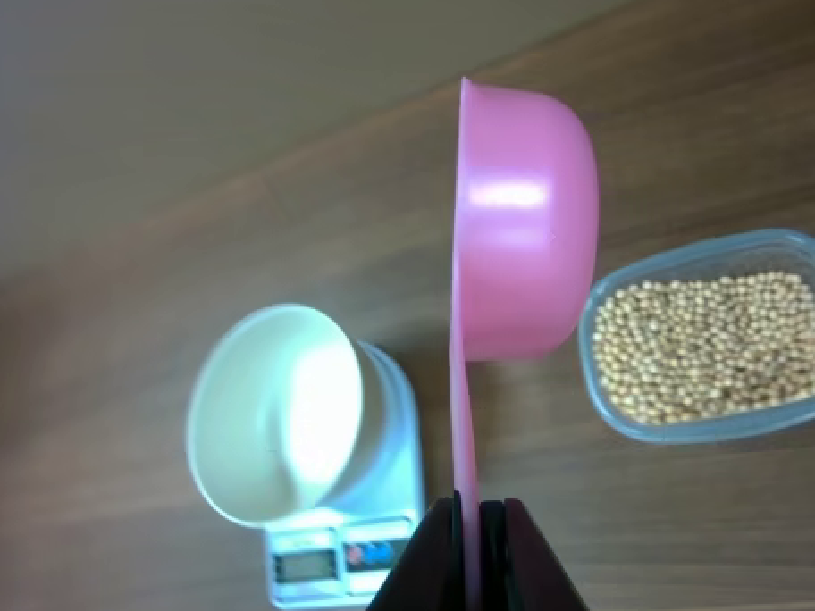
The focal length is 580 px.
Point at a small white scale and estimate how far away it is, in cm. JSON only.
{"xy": [333, 549], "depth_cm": 47.4}
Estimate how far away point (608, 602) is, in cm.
39.6
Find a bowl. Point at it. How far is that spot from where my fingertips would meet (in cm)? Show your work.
Where the fingertips would meet: at (478, 528), depth ≈ 9.5 cm
Bowl: at (769, 251), depth ≈ 35.9 cm
Ahead = object depth - fingertip depth = 35.9 - 9.5 = 26.4 cm
Right of the fingertips ≈ 18.0 cm
Down from the fingertips ≈ -7.5 cm
Distance = √(ahead² + right² + down²) = √(26.4² + 18.0² + (-7.5)²) = 32.8 cm
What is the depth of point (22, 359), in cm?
78.1
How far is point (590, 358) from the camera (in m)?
0.378
